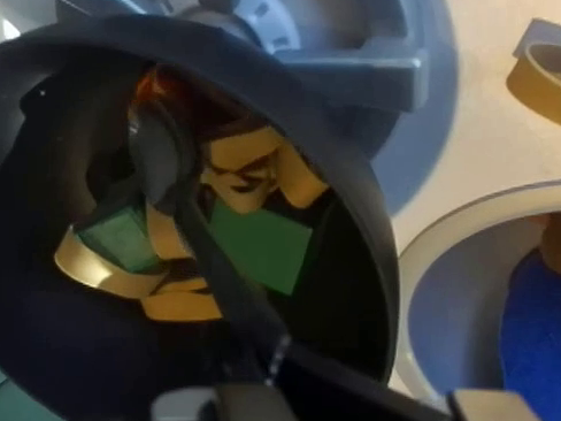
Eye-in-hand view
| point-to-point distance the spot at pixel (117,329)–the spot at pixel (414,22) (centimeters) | 16 |
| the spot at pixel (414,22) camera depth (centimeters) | 27 |
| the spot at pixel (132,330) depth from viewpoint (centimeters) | 34 |
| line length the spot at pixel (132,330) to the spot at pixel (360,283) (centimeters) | 11 |
